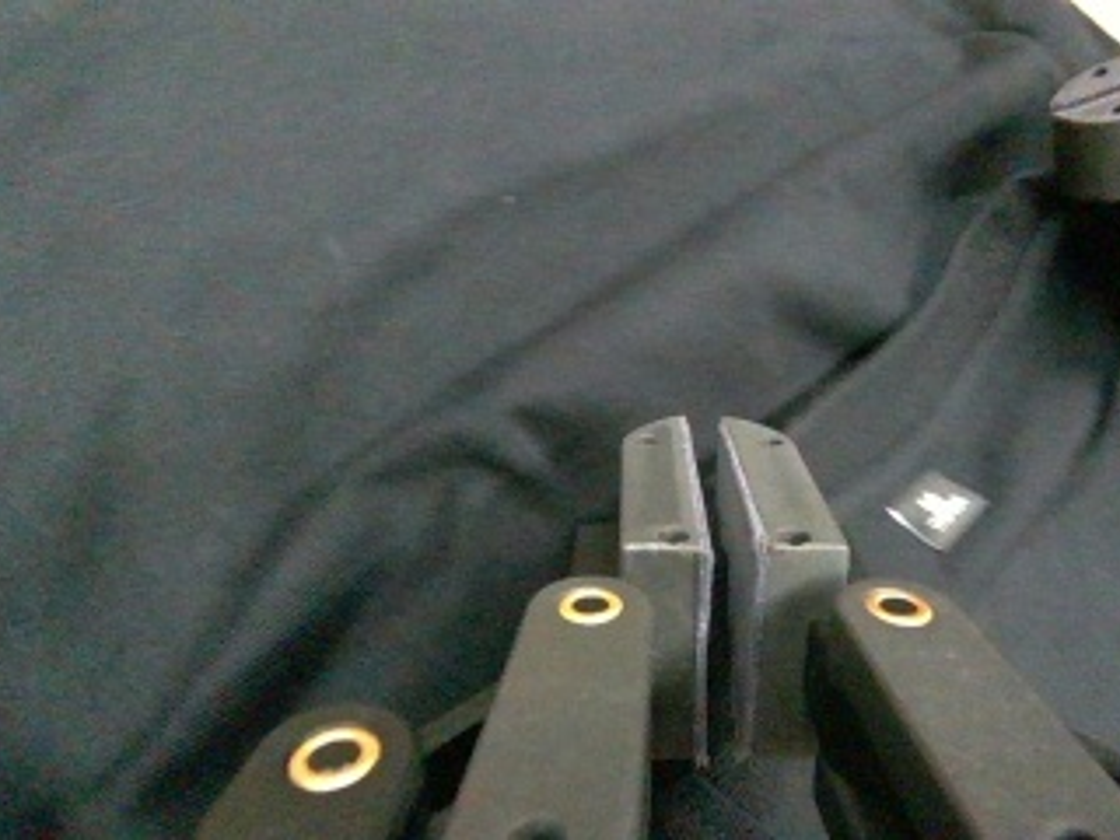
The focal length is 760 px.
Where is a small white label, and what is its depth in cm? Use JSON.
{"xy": [939, 509], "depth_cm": 17.3}
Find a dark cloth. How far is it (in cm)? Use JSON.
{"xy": [327, 253], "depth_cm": 16.1}
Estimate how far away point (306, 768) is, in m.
0.054
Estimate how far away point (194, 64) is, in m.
0.175
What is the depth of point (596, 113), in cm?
20.0
